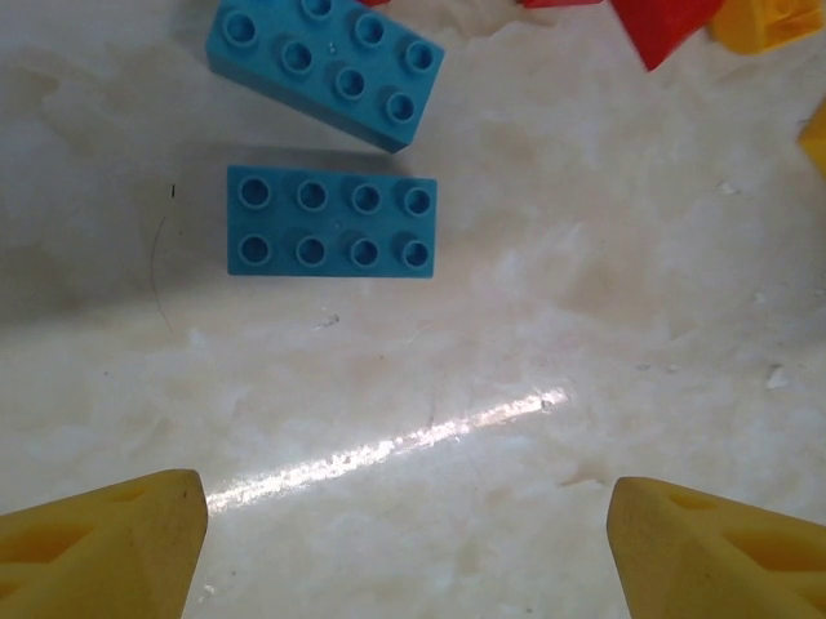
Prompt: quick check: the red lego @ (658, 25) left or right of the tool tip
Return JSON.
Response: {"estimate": "right"}

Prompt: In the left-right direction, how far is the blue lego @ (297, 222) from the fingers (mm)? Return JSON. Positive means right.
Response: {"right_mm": -33}

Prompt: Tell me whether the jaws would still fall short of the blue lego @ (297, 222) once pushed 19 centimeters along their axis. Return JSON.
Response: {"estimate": false}

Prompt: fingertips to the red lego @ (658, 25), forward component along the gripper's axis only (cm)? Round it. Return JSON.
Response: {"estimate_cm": 14}

